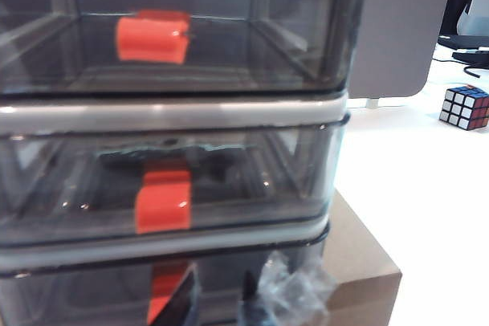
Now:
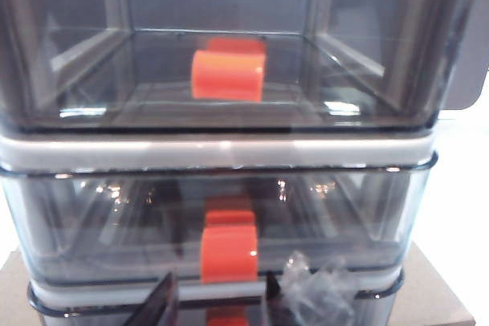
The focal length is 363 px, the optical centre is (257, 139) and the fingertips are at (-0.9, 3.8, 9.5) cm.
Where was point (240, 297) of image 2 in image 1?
[180, 252]
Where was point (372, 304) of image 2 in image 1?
[304, 251]
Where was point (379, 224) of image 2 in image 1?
[305, 179]
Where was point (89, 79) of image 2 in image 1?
[32, 55]
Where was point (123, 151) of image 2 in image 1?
[60, 114]
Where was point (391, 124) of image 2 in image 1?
[308, 88]
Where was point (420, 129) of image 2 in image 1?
[331, 92]
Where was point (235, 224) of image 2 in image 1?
[170, 182]
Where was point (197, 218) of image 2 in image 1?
[139, 180]
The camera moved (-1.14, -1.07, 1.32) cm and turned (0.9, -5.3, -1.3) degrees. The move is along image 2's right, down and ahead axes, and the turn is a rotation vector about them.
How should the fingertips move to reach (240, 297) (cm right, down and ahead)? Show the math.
Same point in image 1: (180, 252)
Lens distortion: small
Corrected for the turn = (180, 252) rotated by (-0.9, 5.3, 1.3) degrees = (212, 255)
Parallax in y = 255 - 297 = -42 px
Pixels from centre = 255 - 139 = 116 px
Depth = (focal length * move down - pixels from centre * move ahead) / parallax = (363 * (-1.07) - 116 * 1.32) / (-42) = (-388.41 - 153.12) / (-42) = -541.53 / (-42) = 12.9 cm
Right of the camera = (x - centre x) * depth / focal length = (240 - 257) * 12.9 / 363 = -0.6 cm
Down from the camera = (y - centre y) * depth / focal length = (297 - 139) * 12.9 / 363 = 5.6 cm
Offset = (right, down, depth) - fingertips = (-0.6, 5.6, 12.9) - (-0.9, 3.8, 9.5) = (0.3, 1.8, 3.4) cm
Would closing now pinch that exact spot? no
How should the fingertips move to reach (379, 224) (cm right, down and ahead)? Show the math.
Same point in image 1: (305, 179)
Lens distortion: small
Corrected for the turn = (305, 179) rotated by (-0.9, 5.3, 1.3) degrees = (339, 187)
Parallax in x = 339 - 379 = -40 px
Pixels from centre = 339 - 257 = 82 px
Depth = (focal length * move right - pixels from centre * move ahead) / parallax = (363 * (-1.14) - 82 * 1.32) / (-40) = (-413.82 - 108.24) / (-40) = -522.06 / (-40) = 13.1 cm
Right of the camera = (x - centre x) * depth / focal length = (379 - 257) * 13.1 / 363 = 4.4 cm
Down from the camera = (y - centre y) * depth / focal length = (224 - 139) * 13.1 / 363 = 3.1 cm
Offset = (right, down, depth) - fingertips = (4.4, 3.1, 13.1) - (-0.9, 3.8, 9.5) = (5.3, -0.7, 3.6) cm
Would closing now pinch that exact spot? no
